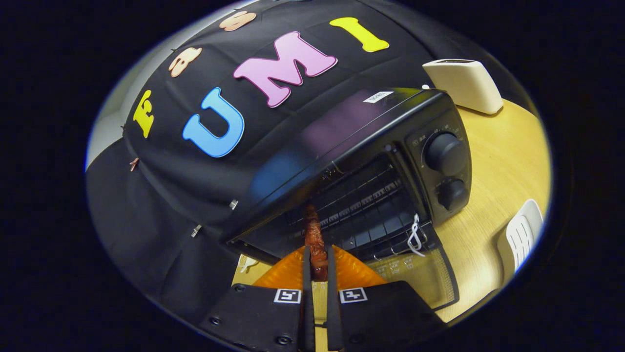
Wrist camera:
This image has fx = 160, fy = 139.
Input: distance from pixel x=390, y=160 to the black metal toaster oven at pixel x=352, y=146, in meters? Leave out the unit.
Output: 0.034
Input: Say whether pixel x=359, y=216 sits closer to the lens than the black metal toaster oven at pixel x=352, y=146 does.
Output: no
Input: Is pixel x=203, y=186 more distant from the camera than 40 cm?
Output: yes
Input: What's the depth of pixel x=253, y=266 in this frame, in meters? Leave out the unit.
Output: 0.439
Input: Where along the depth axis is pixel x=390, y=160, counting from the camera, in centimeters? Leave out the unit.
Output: 11.4
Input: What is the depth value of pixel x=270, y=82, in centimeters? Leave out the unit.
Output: 49.5
